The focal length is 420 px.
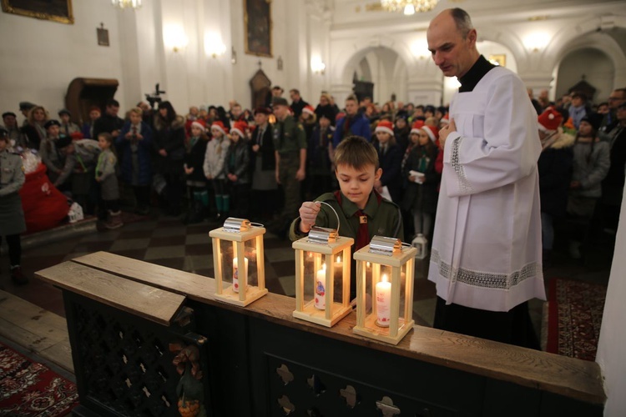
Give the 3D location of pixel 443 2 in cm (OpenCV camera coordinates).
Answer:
(442, -700, 1430)

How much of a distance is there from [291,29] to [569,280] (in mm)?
12505

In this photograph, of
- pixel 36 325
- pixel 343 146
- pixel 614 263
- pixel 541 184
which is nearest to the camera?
pixel 614 263

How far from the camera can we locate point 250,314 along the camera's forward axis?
164 centimetres

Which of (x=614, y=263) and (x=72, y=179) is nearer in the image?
(x=614, y=263)

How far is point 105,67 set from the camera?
8656 millimetres

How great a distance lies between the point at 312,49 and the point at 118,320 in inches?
575

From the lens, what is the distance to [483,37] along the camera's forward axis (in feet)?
46.0

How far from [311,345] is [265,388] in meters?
0.34

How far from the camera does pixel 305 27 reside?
14836mm

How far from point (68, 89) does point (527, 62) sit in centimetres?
1326

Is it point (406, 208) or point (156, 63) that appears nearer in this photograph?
point (406, 208)

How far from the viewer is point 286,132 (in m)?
5.58

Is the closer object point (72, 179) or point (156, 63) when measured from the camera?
point (72, 179)

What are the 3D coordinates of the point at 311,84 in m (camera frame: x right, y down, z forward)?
(-0.05, -4.46, 15.20)

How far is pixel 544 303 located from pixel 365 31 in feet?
46.6

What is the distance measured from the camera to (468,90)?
188cm

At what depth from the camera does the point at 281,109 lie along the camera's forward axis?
5512mm

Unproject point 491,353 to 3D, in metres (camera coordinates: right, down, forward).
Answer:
(0.54, 0.44, 1.28)

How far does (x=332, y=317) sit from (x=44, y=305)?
10.9ft

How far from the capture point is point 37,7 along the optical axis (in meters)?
7.43

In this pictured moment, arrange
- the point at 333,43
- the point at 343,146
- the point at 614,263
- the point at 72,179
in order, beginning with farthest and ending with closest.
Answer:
the point at 333,43 → the point at 72,179 → the point at 343,146 → the point at 614,263

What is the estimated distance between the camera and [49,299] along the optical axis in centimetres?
379
